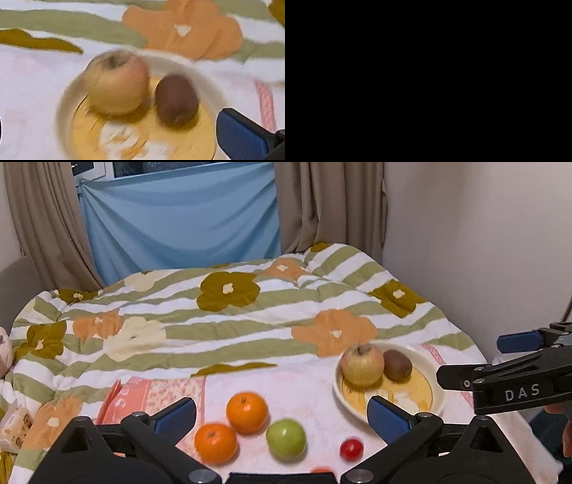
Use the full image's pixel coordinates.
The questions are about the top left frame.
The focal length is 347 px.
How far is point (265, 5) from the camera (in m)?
0.812
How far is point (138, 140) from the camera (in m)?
0.356
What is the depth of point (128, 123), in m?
0.373
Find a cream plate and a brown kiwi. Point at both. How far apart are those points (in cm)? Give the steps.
Cream plate: pixel (63, 115), depth ≈ 36.3 cm
Brown kiwi: pixel (176, 99), depth ≈ 35.7 cm
Difference across the image ≈ 12.2 cm
Depth difference = 36.3 - 35.7 = 0.6 cm
Straight-line distance = √(difference across the image² + depth difference²) = √(12.2² + 0.6²) = 12.2 cm
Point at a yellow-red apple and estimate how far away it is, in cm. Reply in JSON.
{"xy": [118, 83], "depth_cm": 34.6}
